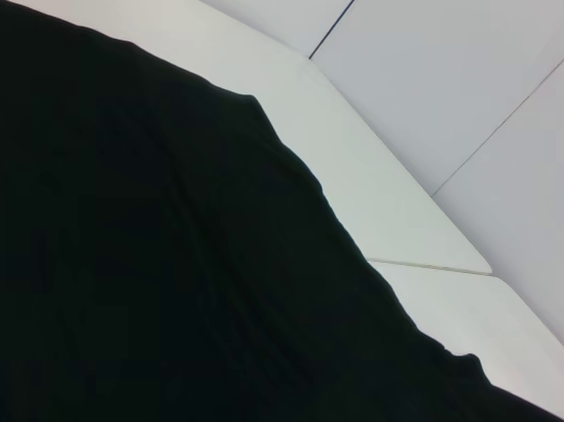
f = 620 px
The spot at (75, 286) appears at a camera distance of 37.4 cm.
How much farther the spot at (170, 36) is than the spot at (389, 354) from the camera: 27.4 cm.
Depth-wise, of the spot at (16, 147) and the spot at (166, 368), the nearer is the spot at (166, 368).
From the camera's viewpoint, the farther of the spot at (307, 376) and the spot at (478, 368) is the spot at (478, 368).
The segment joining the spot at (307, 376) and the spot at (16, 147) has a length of 26.1 cm.
